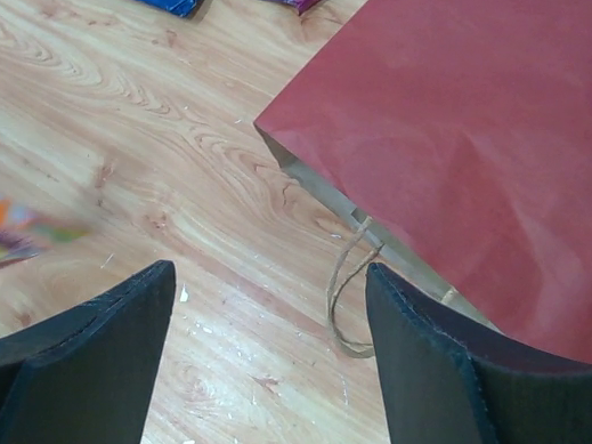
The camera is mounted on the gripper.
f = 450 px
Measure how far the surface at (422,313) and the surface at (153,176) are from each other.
Straight line: 0.423 m.
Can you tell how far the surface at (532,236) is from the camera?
0.284 m.
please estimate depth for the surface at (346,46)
Depth: 0.343 m.
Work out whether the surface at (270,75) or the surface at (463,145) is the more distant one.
The surface at (270,75), I'd say.
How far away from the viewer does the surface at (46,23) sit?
Somewhere near 0.553 m.
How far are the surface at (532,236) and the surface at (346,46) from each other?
Best guess: 0.193 m.
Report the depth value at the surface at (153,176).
I'd say 0.475 m.
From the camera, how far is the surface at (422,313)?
Roughly 0.099 m from the viewpoint.
